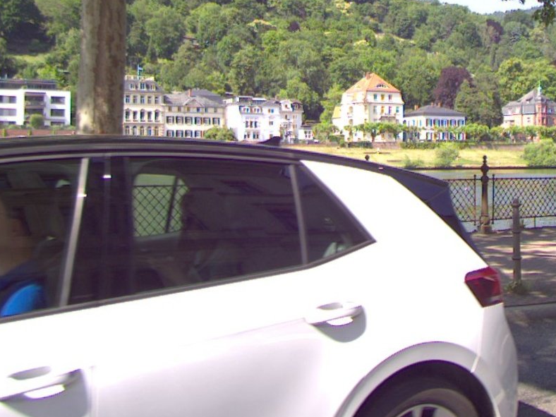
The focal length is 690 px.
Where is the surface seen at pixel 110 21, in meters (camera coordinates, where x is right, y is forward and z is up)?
(-1.64, 6.75, 1.76)

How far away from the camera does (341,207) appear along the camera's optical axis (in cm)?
321

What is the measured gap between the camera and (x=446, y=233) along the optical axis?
9.09 feet

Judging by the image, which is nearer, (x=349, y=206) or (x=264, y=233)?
(x=349, y=206)

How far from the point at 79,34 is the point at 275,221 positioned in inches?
162

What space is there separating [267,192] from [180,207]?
3.39ft

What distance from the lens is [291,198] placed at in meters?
3.57

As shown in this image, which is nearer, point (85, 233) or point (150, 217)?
point (150, 217)

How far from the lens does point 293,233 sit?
11.6 feet

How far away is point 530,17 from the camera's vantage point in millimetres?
15442

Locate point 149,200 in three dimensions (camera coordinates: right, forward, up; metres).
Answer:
(-0.44, 2.41, 0.03)

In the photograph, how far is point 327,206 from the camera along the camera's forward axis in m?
3.35

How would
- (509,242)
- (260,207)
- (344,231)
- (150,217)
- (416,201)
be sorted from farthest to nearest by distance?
(260,207) > (344,231) > (509,242) > (416,201) > (150,217)

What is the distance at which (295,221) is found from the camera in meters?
3.51

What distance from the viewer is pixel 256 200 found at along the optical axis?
3.44m

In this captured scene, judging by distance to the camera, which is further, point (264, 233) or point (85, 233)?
point (264, 233)

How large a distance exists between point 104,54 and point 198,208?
486 cm

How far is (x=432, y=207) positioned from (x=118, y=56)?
16.1 feet

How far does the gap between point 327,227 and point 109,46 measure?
170 inches

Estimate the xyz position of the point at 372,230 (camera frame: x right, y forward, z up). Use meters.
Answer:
(0.41, 3.04, -0.09)

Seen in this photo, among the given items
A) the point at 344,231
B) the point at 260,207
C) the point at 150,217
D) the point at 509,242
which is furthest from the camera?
the point at 260,207

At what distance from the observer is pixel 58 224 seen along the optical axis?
3.06 metres

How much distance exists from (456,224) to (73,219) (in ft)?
5.31
